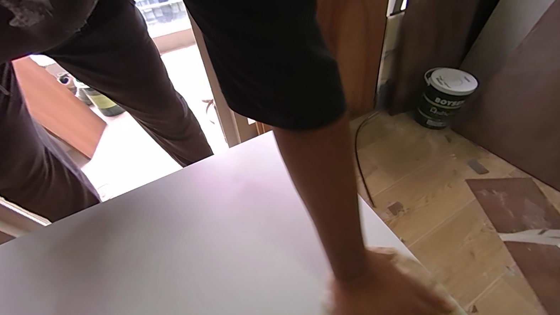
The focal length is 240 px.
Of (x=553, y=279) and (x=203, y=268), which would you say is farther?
(x=553, y=279)

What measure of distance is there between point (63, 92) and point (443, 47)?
1716 millimetres

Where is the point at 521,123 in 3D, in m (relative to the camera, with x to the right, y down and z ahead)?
(1.246, -0.173, 1.217)

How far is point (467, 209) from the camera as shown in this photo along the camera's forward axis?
2.730 feet

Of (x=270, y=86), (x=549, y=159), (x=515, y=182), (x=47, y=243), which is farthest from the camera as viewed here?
(x=549, y=159)

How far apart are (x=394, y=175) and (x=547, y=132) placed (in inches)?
34.64

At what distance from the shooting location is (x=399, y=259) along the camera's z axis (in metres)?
0.358

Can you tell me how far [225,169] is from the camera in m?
0.513

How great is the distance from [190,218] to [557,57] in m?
1.440

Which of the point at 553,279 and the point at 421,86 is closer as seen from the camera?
the point at 553,279

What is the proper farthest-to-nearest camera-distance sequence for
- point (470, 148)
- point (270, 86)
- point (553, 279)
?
point (470, 148), point (553, 279), point (270, 86)

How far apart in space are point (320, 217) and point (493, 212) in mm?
884

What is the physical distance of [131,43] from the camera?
481mm

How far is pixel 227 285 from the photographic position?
0.413 m

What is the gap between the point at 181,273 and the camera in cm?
39.9

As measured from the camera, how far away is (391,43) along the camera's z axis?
101.7 cm

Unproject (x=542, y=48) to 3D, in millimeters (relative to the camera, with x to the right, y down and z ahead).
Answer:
(1052, -438, 945)

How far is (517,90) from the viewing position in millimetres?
1153

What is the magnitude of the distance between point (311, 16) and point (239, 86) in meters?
0.103

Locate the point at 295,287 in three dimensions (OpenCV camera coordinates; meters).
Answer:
(0.027, 0.234, 0.423)

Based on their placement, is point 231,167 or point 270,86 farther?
point 231,167

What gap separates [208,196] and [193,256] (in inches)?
4.64

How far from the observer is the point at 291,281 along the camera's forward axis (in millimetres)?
429
